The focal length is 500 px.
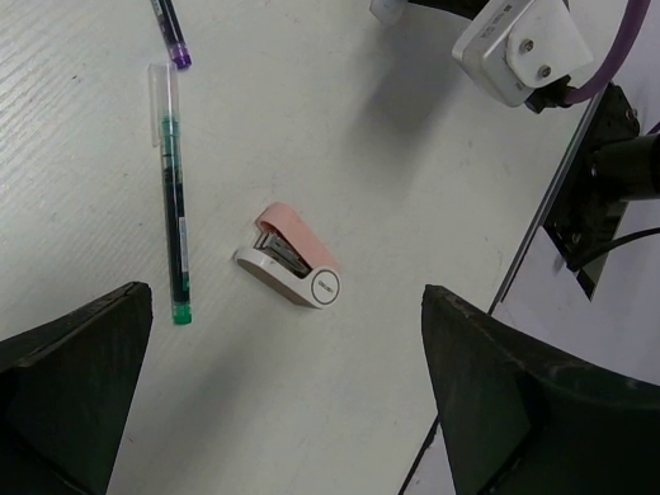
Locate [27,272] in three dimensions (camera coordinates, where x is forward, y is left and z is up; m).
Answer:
(0.228, 0.144, -0.012)

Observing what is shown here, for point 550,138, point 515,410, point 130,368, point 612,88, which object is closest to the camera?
point 515,410

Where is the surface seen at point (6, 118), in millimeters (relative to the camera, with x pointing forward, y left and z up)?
(222, 151, 60)

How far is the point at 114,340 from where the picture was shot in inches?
4.73

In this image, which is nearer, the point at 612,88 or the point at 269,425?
the point at 269,425

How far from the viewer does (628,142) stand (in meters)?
0.488

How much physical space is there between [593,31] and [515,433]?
1.874ft

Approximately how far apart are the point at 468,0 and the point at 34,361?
0.274 metres

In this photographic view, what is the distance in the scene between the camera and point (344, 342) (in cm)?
34.1

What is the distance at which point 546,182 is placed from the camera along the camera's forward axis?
0.483 meters

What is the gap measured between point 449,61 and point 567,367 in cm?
36.2

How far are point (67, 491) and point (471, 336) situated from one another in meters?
0.088

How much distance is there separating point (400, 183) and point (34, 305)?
0.821ft

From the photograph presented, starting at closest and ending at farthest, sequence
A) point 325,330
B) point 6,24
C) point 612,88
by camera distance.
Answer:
point 6,24
point 325,330
point 612,88

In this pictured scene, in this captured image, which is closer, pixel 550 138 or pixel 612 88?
pixel 550 138

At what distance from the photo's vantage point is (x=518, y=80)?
0.241m

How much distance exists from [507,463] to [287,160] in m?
0.250

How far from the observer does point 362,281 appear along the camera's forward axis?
35.0cm

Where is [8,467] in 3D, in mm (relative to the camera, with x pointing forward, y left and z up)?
(77, 52, -36)

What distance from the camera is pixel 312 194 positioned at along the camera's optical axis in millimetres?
325

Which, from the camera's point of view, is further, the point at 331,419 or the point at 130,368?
the point at 331,419

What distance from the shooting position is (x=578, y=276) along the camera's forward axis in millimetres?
516

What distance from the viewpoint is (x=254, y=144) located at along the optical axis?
0.299 metres
